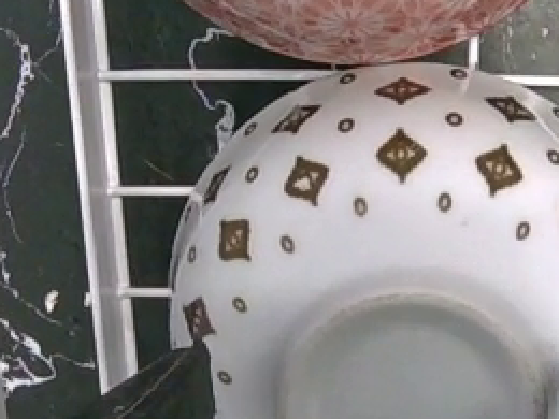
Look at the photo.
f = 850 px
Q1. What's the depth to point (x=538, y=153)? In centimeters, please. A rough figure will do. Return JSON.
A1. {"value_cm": 16}

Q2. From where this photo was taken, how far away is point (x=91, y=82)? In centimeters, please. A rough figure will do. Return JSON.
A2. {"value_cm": 20}

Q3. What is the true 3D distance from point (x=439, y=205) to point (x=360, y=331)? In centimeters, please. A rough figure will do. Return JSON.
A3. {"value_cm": 3}

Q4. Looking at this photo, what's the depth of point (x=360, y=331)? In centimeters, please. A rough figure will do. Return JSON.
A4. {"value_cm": 14}

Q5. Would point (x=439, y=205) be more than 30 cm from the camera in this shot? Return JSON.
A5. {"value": false}

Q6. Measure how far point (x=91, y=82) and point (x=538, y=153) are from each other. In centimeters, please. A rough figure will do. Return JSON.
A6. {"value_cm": 10}

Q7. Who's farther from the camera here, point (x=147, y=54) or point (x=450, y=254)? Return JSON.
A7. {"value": "point (x=147, y=54)"}

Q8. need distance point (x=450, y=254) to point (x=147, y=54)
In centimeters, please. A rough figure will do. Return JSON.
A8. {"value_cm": 13}

